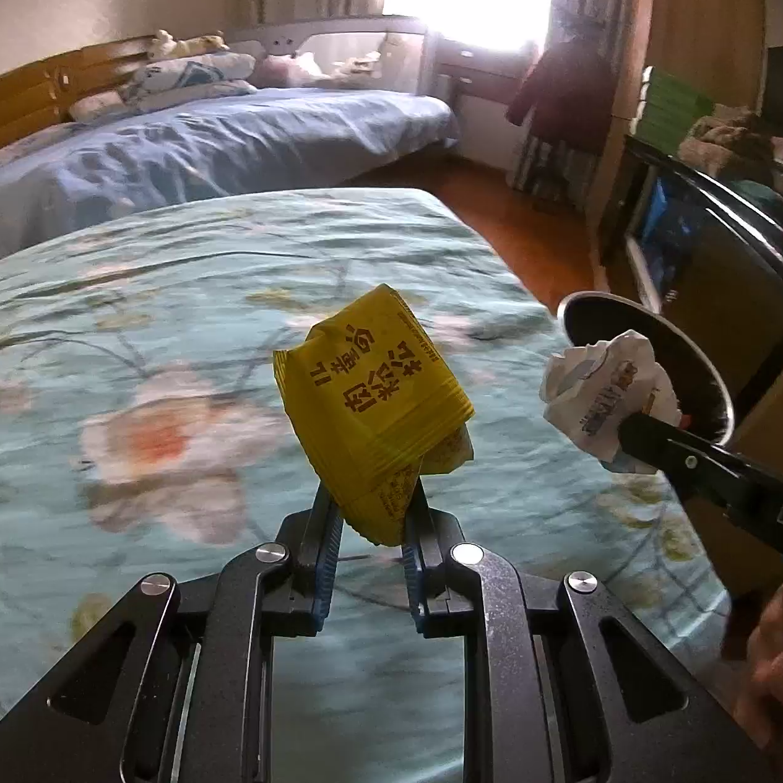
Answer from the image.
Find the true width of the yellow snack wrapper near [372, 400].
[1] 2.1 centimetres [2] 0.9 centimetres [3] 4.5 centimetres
3
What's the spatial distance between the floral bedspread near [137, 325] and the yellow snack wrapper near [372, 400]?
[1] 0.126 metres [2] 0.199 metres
2
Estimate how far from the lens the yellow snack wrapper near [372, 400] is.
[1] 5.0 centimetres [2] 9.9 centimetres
2
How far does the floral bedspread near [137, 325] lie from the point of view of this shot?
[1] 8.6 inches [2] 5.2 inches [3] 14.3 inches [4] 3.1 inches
1
